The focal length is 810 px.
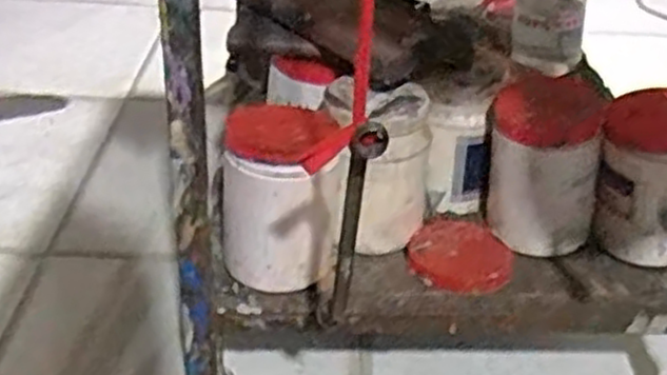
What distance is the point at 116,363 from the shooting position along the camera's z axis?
0.904 meters

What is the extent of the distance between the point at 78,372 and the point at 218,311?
251 mm

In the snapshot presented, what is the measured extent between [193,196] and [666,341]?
1.943 feet

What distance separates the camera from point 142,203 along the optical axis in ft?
3.861

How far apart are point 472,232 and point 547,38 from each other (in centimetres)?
49.2

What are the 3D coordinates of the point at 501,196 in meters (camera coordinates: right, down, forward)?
(0.170, 0.008, 0.814)

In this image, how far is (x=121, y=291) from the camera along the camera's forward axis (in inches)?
39.58

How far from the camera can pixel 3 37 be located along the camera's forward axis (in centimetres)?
157.9

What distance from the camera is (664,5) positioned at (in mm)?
1886

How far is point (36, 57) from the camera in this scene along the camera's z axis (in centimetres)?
153.4

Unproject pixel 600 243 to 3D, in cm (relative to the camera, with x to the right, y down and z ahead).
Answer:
(26.6, 5.5, 80.7)

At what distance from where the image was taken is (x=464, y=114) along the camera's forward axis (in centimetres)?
80.7

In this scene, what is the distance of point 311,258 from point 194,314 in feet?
0.373

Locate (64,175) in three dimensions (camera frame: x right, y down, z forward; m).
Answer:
(-0.392, -0.020, 1.193)

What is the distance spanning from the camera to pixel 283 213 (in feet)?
2.291

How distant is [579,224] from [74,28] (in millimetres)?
1165

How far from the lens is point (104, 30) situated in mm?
1613
